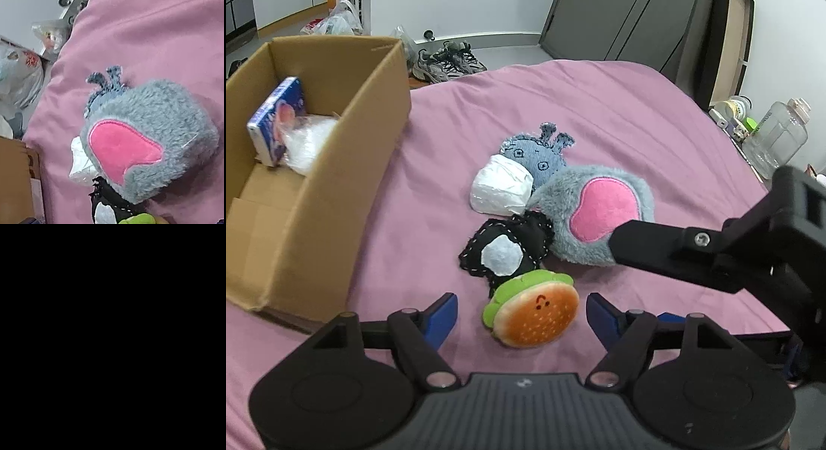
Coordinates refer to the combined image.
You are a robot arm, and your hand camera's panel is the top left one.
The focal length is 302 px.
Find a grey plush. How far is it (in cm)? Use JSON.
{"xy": [146, 145], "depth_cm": 17.3}
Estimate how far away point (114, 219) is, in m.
0.231
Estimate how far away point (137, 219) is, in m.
0.204
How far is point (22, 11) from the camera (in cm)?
112.5
